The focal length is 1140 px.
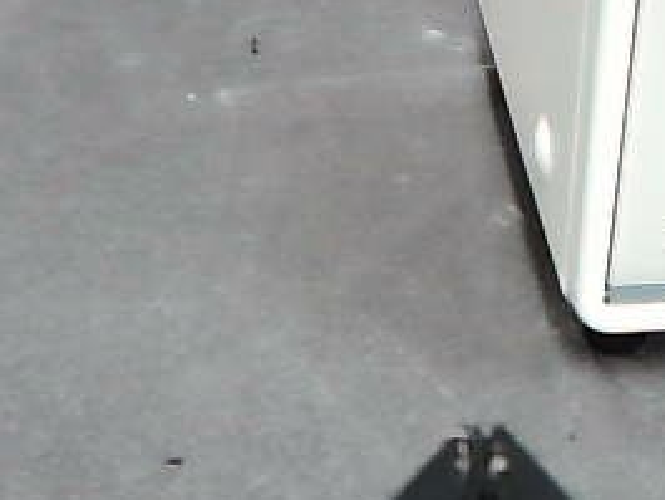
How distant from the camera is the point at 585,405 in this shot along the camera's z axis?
11.51 inches

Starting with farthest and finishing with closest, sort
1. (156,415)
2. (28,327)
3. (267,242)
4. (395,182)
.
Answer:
(395,182)
(267,242)
(28,327)
(156,415)

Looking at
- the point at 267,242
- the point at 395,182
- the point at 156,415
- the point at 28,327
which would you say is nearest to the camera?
the point at 156,415

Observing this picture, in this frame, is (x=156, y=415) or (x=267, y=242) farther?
(x=267, y=242)

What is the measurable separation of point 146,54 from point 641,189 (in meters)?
0.270

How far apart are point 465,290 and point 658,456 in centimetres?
8.3

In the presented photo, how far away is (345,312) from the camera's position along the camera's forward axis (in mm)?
331

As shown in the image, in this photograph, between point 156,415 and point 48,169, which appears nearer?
point 156,415

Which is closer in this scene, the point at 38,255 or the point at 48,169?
the point at 38,255

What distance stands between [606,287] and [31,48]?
0.970 feet

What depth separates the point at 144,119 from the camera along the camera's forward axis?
0.430 m

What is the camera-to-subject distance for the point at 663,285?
0.272 meters

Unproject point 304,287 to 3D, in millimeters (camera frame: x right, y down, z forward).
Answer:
(-8, 11, 342)

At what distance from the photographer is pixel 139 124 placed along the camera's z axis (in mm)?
427

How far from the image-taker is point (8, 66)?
46.9 centimetres

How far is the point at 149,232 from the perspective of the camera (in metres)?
0.369

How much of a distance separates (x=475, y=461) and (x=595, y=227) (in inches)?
6.01

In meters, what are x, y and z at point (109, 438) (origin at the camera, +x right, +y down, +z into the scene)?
(-0.055, 0.047, 0.295)

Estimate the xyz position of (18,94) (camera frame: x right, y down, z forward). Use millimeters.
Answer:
(-117, -59, 450)

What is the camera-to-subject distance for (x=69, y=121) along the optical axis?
43.0 centimetres

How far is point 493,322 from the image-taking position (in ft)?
1.057

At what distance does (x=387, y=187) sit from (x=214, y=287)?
0.074m

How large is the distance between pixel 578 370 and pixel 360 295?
2.76 inches
